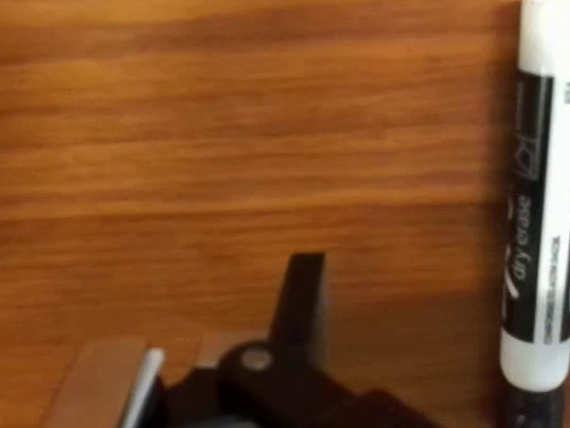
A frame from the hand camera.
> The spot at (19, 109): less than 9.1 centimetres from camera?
No
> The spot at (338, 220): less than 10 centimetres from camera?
No
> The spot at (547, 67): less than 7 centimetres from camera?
No
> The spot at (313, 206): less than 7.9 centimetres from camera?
No
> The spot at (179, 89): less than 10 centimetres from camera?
No
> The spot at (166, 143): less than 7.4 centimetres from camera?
No
